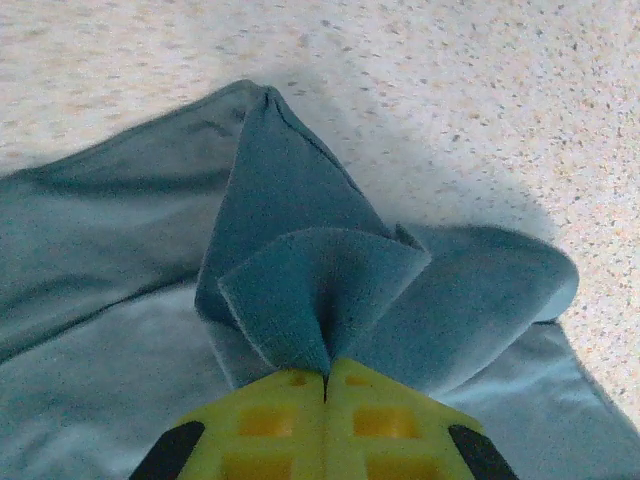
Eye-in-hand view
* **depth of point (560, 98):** 249 millimeters
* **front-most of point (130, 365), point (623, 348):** Point (130, 365)
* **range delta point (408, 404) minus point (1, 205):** -113 millimeters
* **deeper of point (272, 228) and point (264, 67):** Point (264, 67)
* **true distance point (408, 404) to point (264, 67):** 190 millimeters
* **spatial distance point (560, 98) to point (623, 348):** 175 millimeters
